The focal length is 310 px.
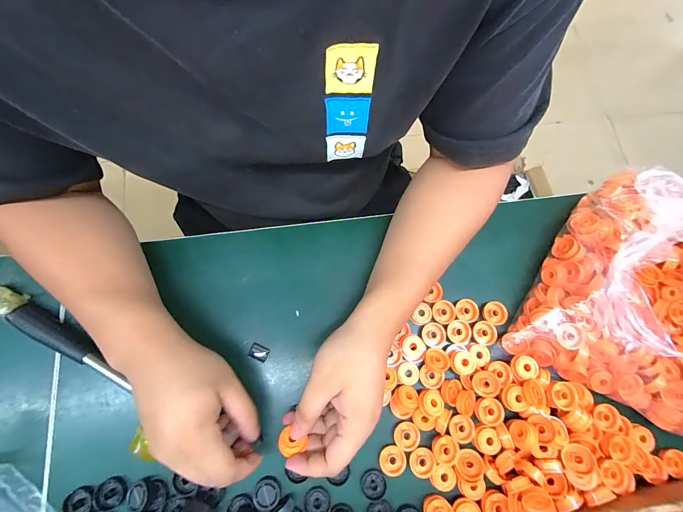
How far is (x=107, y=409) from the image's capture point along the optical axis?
31.6 centimetres

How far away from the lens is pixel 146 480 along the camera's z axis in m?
0.294

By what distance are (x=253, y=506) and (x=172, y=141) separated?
0.337 metres

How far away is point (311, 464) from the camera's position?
0.840 ft

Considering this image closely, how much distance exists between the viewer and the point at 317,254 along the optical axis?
37.2 centimetres

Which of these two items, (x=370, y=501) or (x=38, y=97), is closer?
(x=38, y=97)

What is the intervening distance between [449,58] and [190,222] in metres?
0.458

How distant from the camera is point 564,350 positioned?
0.321 meters

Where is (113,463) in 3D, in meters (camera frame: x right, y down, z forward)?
(-0.219, 0.199, 0.303)

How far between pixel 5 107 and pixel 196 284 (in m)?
0.199

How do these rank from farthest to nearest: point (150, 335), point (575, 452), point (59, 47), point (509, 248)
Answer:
point (509, 248) → point (575, 452) → point (150, 335) → point (59, 47)

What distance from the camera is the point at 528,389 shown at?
0.310m

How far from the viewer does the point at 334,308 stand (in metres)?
0.357

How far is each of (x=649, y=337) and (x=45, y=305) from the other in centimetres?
60.3

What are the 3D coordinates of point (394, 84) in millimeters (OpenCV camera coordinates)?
(39, -129, 237)

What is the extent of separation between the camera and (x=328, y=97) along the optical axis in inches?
9.64

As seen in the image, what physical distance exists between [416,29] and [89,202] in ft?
1.107

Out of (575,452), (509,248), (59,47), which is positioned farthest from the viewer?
(509,248)

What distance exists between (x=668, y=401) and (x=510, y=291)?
6.48 inches

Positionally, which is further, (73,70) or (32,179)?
(32,179)

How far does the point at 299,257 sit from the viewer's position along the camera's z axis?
14.47 inches

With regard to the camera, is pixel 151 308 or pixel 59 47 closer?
pixel 59 47

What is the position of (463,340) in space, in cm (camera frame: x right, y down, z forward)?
(13.2, 9.2, 34.2)
